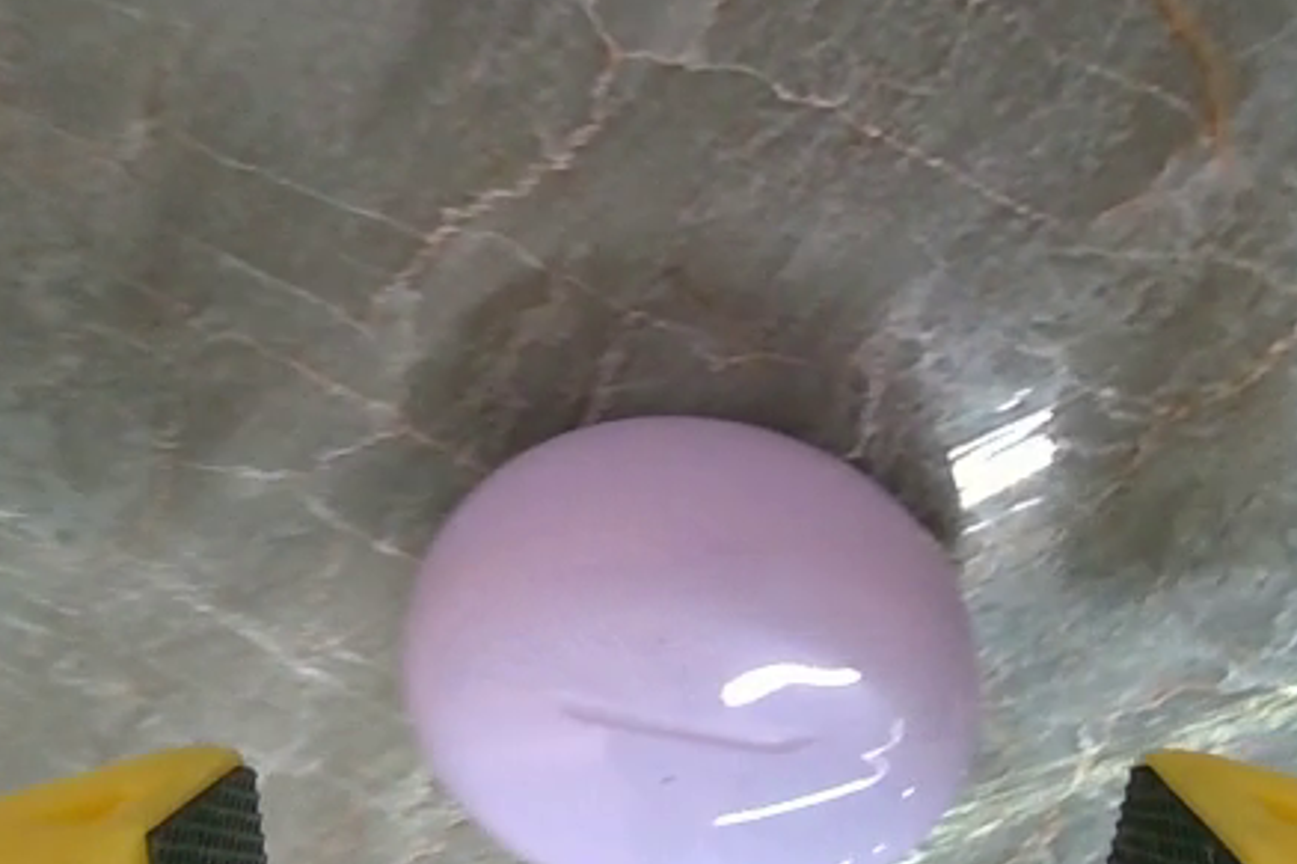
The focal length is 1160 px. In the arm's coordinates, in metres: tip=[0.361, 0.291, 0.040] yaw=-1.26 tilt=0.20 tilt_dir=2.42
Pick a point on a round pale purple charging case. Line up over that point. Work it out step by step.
Round pale purple charging case: at (693, 687)
Going straight down, the gripper lands at: (687, 800)
Error right in the picture: about 0.000 m
Error up in the picture: about 0.013 m
Picture right, in the arm's axes = (cos(yaw), sin(yaw)) = (cos(-1.26), sin(-1.26)) = (0.306, -0.952)
Picture up, in the arm's axes = (-sin(yaw), cos(yaw)) = (0.952, 0.306)
Move = error right * picture right + error up * picture up = 0.000 * (0.306, -0.952) + 0.013 * (0.952, 0.306) = (0.012, 0.004) m
New position = tip + move = (0.361, 0.291) + (0.012, 0.004) = (0.373, 0.295) m
Distance to move = sqrt(0.012^2 + 0.004^2) = 0.013 m
Lined up before the move (within 0.02 m)? 0.013 < 0.02, so yes
